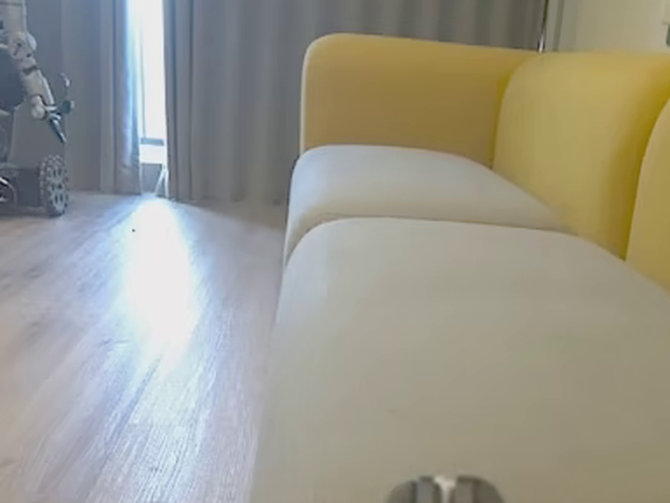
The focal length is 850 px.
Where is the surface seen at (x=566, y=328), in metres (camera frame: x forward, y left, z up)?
(0.916, -0.253, -0.081)

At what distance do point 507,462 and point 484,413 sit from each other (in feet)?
0.274

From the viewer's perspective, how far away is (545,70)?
7.610 ft

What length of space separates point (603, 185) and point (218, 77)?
2.263m

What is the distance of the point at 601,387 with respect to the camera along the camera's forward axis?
0.739 meters

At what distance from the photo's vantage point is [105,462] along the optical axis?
1.343 m

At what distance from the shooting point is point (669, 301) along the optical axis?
1081 millimetres

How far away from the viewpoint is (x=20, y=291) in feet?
7.290

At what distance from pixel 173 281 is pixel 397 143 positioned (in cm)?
88.1

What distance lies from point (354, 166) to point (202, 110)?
158.0 centimetres

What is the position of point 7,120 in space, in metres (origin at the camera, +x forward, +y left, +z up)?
(3.191, 1.106, 0.425)

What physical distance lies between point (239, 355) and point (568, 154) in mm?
856

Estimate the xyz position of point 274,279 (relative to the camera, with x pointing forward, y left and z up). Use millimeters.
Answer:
(2501, 170, -85)

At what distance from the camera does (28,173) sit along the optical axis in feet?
10.382

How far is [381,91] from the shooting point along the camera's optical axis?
2852 mm

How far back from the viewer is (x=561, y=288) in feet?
3.598

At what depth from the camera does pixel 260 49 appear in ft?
11.925
